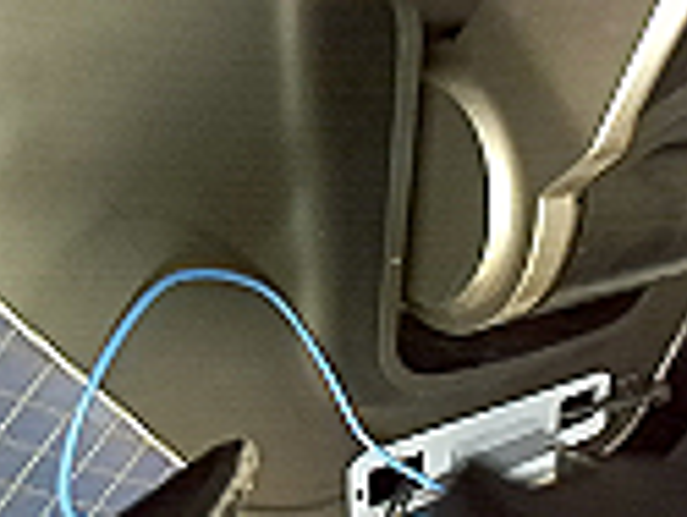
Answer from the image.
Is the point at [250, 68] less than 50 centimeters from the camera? Yes
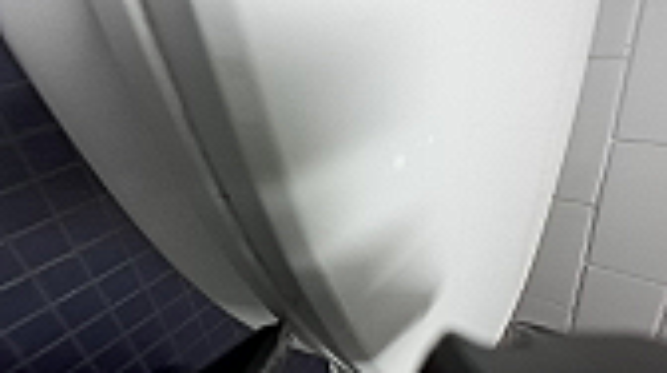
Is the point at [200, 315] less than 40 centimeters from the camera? No
